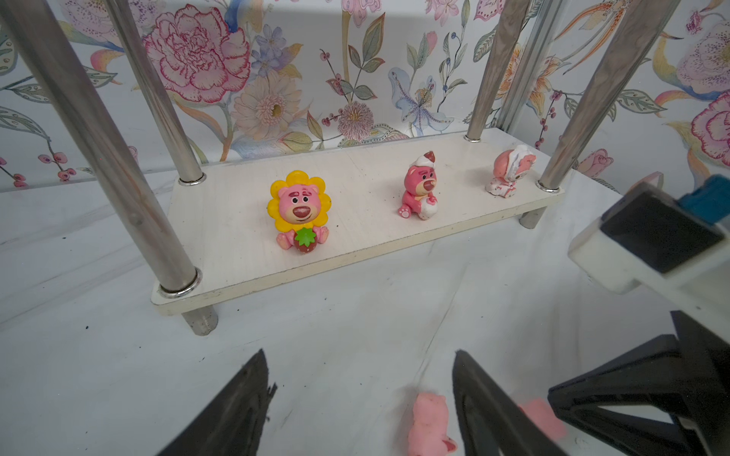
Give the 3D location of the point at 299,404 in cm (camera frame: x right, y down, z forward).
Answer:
(-5.2, 14.4, 21.5)

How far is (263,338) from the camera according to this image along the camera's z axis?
0.253 metres

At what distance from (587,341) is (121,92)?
0.715 m

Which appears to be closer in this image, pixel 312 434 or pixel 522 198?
pixel 312 434

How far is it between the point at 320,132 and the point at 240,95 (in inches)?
6.76

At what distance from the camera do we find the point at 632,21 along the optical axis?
10.04 inches

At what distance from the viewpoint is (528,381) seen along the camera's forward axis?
0.241 metres

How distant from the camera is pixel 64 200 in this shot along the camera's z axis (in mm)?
378

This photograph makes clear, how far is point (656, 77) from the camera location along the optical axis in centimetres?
48.2

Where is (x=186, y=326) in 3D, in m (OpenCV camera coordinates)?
(-0.174, 0.098, 0.256)

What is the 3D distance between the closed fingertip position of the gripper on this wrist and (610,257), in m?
0.134

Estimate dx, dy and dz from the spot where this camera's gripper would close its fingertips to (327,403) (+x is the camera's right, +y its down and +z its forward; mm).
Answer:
(-28, 94, 123)

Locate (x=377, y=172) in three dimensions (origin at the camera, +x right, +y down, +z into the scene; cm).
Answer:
(2.3, -6.5, 36.8)

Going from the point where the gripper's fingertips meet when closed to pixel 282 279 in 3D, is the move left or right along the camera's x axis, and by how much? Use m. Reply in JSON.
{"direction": "left", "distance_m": 0.072}

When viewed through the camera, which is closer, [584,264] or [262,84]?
[584,264]

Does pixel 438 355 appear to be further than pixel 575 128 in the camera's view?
No

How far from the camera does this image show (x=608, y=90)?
0.284 metres

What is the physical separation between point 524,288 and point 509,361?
101 mm

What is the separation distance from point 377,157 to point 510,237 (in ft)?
0.763

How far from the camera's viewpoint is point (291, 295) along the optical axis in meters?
0.290

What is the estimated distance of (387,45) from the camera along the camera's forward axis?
1.763 feet

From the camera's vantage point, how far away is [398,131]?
0.664 meters

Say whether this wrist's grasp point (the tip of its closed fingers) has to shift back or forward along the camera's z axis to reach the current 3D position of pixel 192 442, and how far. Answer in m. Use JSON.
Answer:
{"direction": "back", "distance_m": 0.036}

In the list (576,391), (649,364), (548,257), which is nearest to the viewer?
(649,364)

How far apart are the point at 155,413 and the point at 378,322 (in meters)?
0.199

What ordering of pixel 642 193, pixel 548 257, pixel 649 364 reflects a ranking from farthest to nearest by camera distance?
pixel 548 257, pixel 649 364, pixel 642 193

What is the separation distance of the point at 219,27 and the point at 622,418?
621mm
